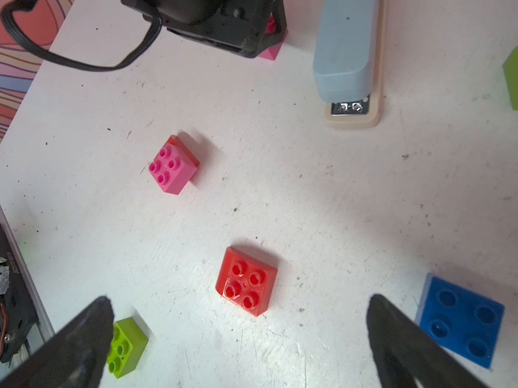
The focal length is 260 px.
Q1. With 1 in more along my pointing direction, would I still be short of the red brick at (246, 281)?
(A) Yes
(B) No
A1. (A) Yes

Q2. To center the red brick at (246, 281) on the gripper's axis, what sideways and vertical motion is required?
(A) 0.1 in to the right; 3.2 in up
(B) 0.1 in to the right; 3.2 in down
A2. (B) 0.1 in to the right; 3.2 in down

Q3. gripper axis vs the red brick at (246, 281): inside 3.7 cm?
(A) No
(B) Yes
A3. (A) No

